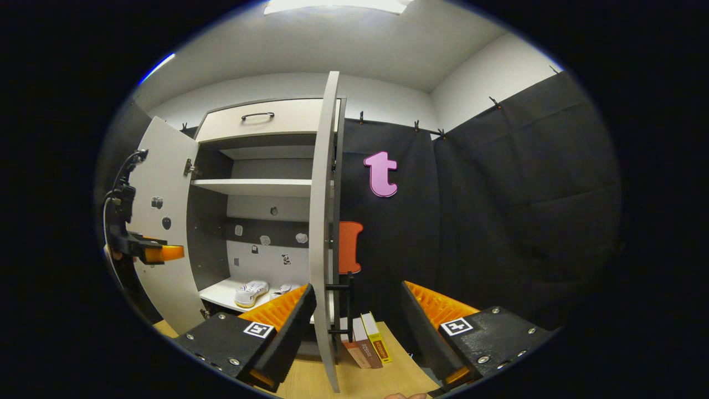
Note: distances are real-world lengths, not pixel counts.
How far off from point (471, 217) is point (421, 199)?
0.280 metres

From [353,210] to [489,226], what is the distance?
0.630 metres

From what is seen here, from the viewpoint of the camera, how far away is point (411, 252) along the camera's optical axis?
0.811m

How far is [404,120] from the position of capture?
1127mm

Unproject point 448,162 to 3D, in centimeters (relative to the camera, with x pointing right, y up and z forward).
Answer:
(52.5, 26.7, 86.9)

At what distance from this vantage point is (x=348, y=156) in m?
0.815

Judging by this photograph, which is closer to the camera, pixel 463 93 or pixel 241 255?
pixel 241 255

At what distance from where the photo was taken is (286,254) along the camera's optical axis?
24.67 inches

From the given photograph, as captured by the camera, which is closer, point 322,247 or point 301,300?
point 301,300

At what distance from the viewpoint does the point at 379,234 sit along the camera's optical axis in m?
0.790

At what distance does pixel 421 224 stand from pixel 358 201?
1.150ft

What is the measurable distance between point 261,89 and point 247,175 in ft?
3.996

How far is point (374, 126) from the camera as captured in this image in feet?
2.875

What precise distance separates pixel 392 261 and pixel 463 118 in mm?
1109

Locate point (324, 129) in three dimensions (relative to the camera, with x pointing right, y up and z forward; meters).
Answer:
(-0.036, 0.097, 0.183)

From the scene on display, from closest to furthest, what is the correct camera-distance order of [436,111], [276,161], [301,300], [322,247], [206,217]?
[301,300] < [322,247] < [206,217] < [276,161] < [436,111]

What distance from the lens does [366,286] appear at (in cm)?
74.5

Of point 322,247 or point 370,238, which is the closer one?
point 322,247

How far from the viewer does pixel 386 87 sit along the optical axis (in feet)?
3.816

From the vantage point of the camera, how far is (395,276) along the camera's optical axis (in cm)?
78.1

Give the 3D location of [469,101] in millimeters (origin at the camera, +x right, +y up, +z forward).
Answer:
(759, 766, 786)

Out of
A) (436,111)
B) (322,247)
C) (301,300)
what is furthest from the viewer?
(436,111)

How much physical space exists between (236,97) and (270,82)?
0.351m
